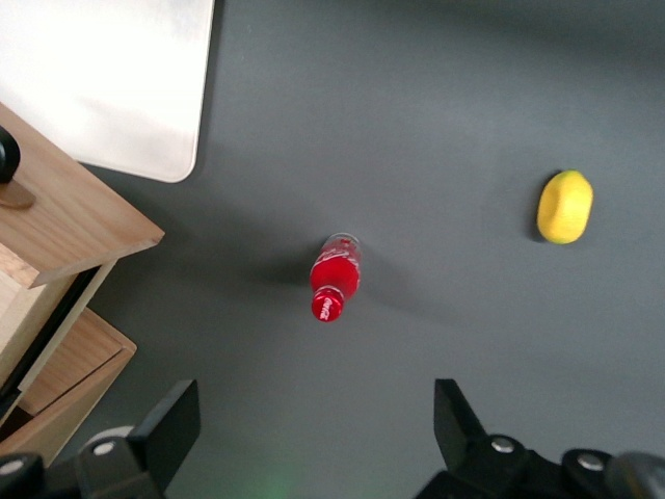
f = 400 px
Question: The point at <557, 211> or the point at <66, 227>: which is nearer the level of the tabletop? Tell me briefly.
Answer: It's the point at <557, 211>.

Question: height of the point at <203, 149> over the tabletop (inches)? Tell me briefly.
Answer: Its height is 0 inches.

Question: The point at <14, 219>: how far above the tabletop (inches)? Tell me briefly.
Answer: It's 11 inches up.

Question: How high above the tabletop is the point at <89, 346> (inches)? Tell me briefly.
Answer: Its height is 2 inches.

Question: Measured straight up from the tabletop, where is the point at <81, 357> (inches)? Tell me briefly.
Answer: Its height is 3 inches.

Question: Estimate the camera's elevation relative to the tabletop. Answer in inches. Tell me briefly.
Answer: The camera is at 20 inches.

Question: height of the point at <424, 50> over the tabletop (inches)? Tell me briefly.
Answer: It's 0 inches up.

